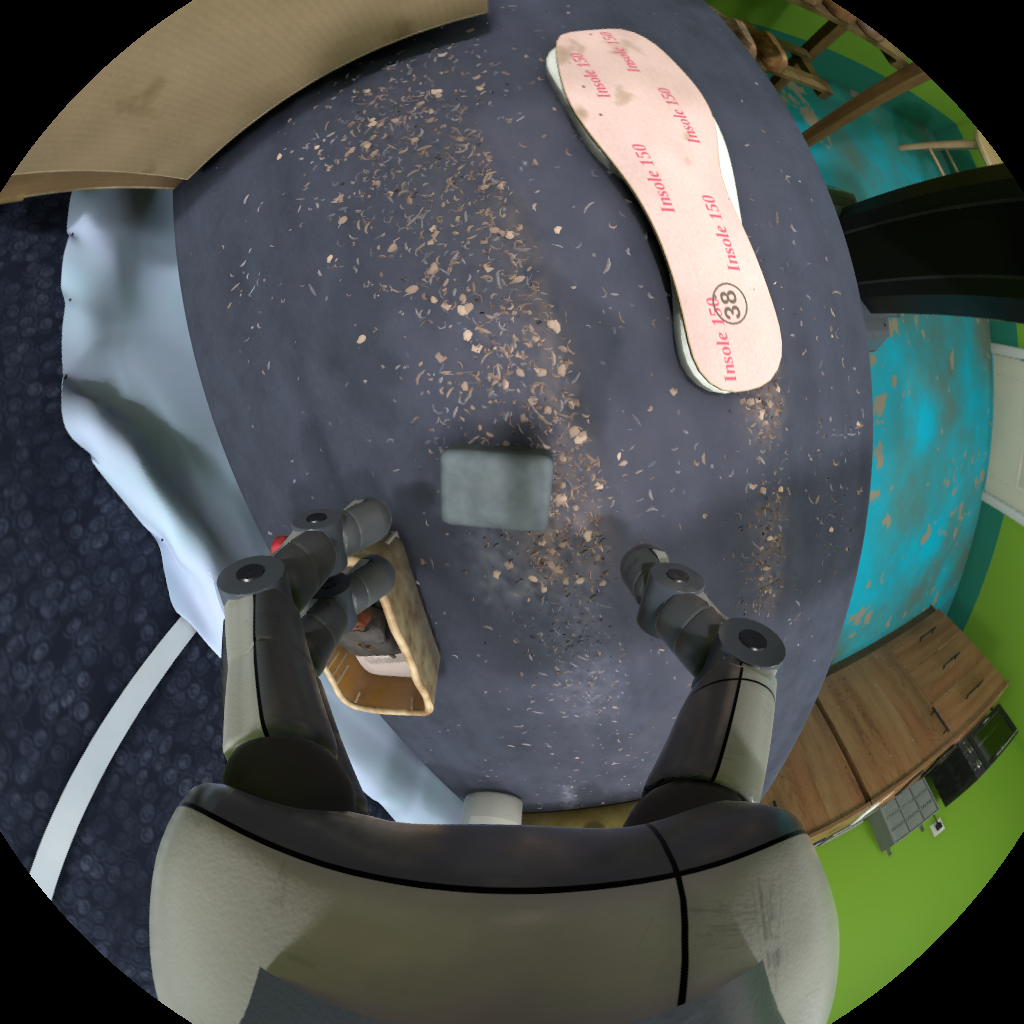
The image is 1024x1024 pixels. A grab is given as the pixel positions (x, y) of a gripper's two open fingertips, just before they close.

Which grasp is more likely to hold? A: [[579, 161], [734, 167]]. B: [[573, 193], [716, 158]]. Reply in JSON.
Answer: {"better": "A", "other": "finger_hits_object"}

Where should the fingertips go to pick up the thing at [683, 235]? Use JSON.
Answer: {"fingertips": [[594, 187], [743, 175]]}

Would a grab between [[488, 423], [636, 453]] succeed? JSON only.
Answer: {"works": false, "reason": "slips"}

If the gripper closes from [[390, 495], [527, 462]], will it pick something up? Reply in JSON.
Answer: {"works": false, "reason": "finger_hits_object"}

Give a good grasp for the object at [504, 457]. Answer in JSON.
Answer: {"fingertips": [[496, 535], [499, 422]]}

